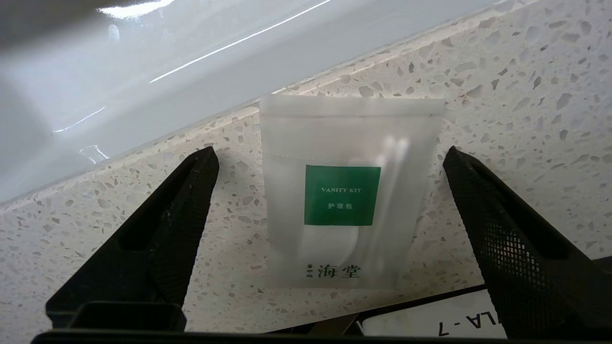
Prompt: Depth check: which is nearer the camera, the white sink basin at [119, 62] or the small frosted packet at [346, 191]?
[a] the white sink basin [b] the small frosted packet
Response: b

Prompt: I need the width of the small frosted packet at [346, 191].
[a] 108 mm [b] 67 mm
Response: b

